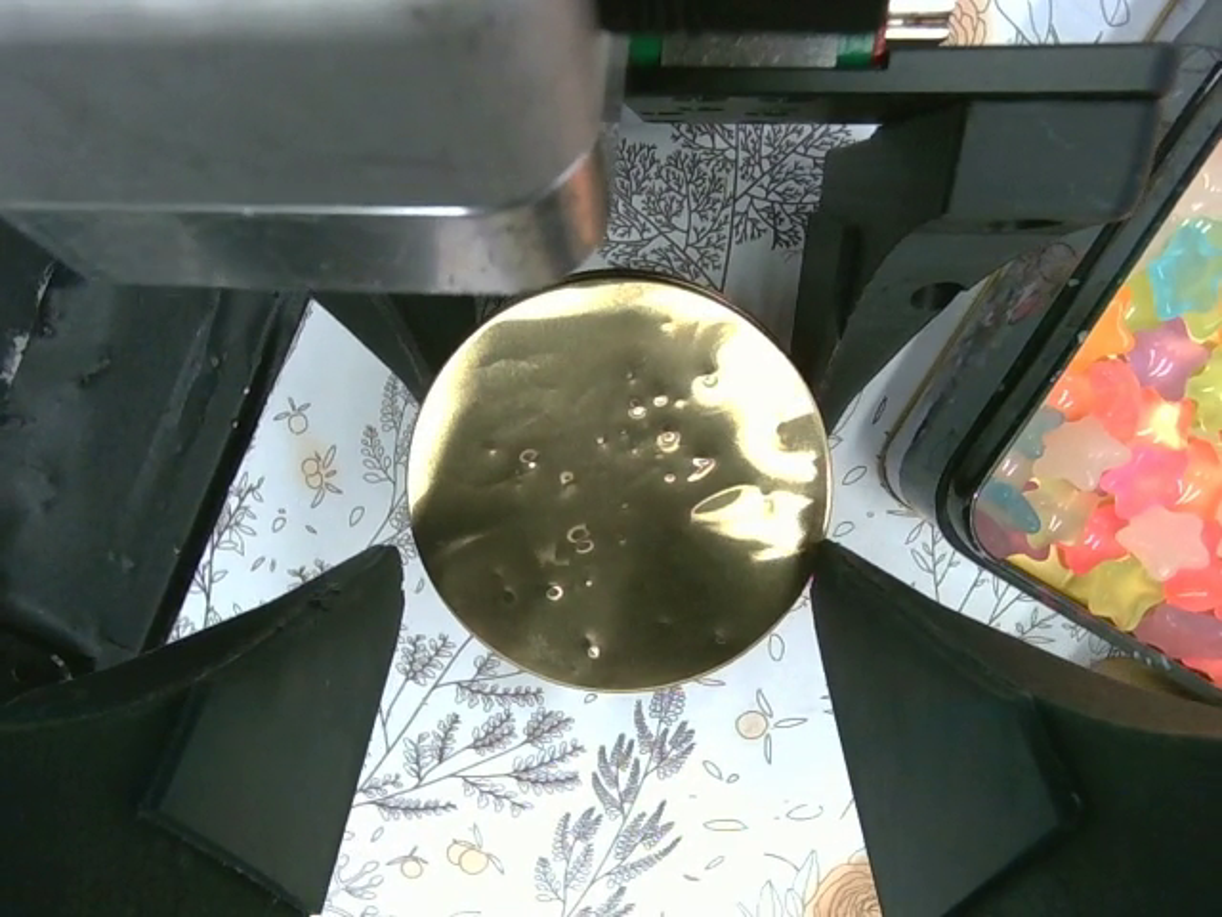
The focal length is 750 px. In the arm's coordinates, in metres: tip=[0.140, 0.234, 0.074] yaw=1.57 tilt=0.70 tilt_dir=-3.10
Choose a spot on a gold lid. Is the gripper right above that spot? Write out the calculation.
Gold lid: pixel (617, 463)
Where the gripper would land: (604, 563)
Offset right in the image ≈ 0.003 m
Offset up in the image ≈ 0.022 m
Image right, in the arm's axes = (cos(yaw), sin(yaw)) = (cos(1.57), sin(1.57)) = (0.001, 1.000)
Image up, in the arm's axes = (-sin(yaw), cos(yaw)) = (-1.000, 0.001)
Move = offset right · image right + offset up · image up = 0.003 · (0.001, 1.000) + 0.022 · (-1.000, 0.001) = (-0.022, 0.003) m
Goal = tip + move = (0.140, 0.234) + (-0.022, 0.003) = (0.118, 0.237) m
Distance to move = √((-0.022)² + 0.003²) = 0.022 m
Lined up (within 0.02 m)? 0.022 ≥ 0.02, so no
